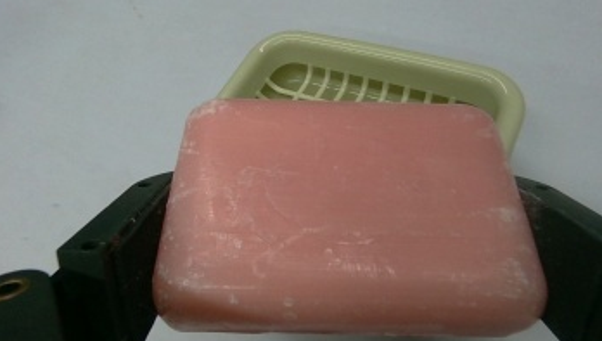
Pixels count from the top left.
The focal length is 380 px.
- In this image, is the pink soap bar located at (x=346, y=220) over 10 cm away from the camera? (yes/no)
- No.
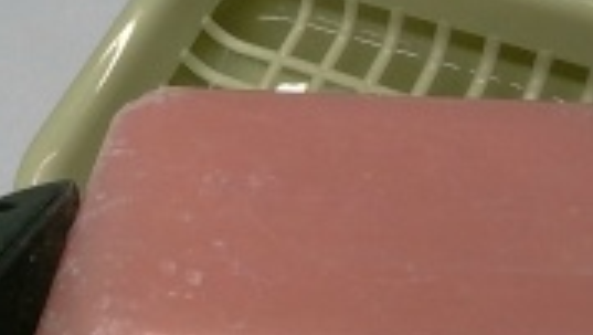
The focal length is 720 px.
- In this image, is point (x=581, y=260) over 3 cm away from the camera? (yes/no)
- Yes.
